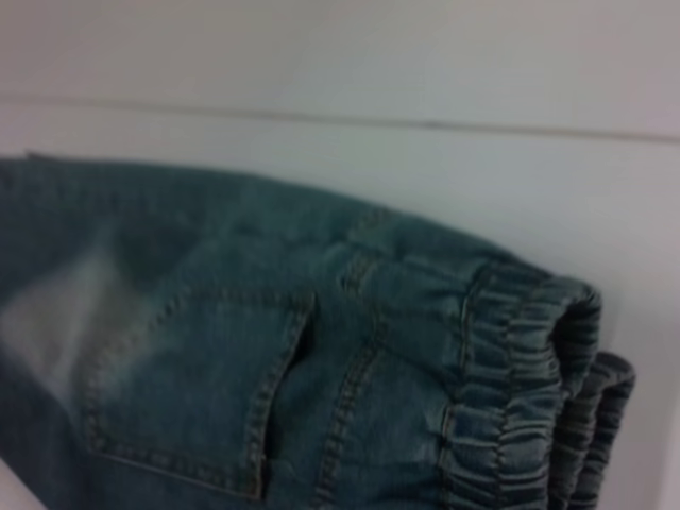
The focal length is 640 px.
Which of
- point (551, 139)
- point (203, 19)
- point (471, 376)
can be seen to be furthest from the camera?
point (203, 19)

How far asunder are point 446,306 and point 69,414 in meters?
0.229

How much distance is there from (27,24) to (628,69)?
2.075ft

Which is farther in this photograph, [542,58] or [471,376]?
[542,58]

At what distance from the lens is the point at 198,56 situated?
1.777 feet

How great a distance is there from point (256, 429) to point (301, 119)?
22.8 cm

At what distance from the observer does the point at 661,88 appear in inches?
13.91

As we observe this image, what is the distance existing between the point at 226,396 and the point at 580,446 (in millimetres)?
170

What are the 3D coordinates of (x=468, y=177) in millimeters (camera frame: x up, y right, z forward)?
(46, 70, 373)

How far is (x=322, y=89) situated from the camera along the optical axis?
45.9cm

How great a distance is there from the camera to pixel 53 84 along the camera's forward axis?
0.632 metres

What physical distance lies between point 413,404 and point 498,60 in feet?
0.775

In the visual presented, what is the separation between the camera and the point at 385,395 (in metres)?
0.287

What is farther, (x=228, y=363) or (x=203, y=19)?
(x=203, y=19)

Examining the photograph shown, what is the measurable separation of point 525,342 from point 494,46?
0.232 meters

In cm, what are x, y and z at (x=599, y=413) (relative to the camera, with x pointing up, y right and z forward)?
(-6.6, 10.6, 27.3)

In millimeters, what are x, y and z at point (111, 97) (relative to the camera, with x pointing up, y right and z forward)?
(141, -209, 576)

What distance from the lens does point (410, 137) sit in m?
0.404

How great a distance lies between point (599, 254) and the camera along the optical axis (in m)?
0.321

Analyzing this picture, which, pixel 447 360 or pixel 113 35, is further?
pixel 113 35

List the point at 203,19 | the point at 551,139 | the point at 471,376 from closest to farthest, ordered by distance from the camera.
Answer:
the point at 471,376 → the point at 551,139 → the point at 203,19

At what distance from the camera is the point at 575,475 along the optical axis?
0.261m

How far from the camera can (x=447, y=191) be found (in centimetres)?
37.4
